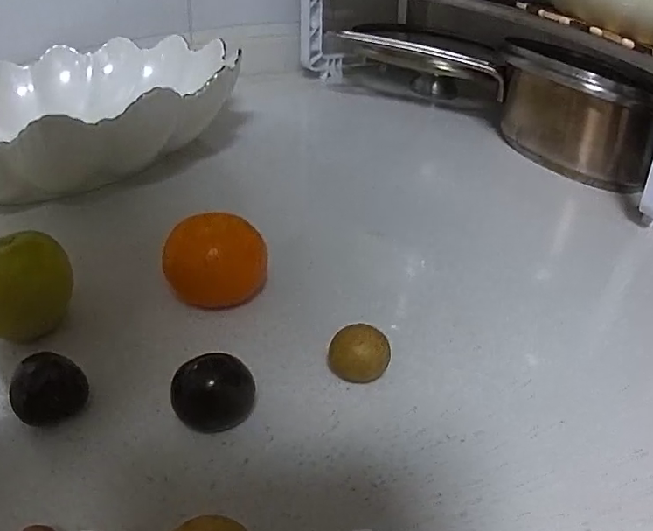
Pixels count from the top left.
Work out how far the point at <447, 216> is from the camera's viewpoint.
33.1 centimetres

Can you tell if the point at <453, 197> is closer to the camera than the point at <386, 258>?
Nope

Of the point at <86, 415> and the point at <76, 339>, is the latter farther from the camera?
Yep

